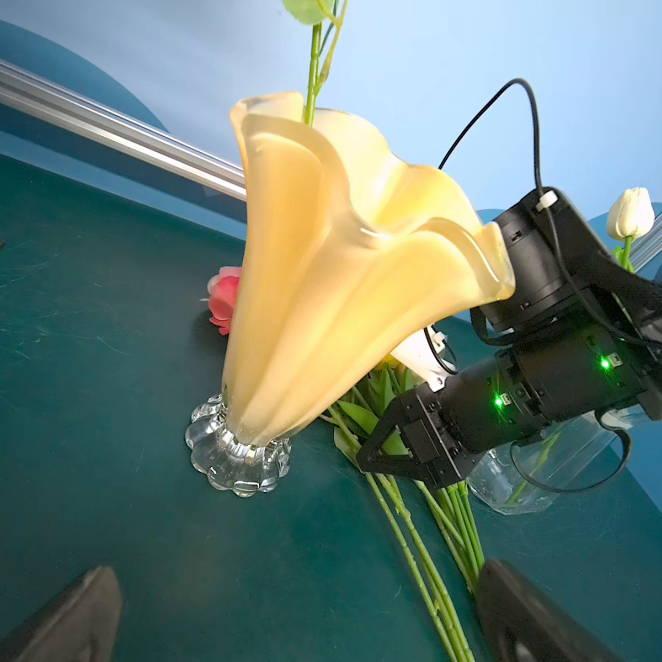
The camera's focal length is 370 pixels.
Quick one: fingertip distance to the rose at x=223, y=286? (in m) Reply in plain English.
0.284 meters in a straight line.
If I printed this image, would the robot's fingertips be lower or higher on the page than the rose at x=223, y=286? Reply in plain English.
In the image, the robot's fingertips appear lower than the rose at x=223, y=286.
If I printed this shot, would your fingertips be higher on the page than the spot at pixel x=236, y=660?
Yes.
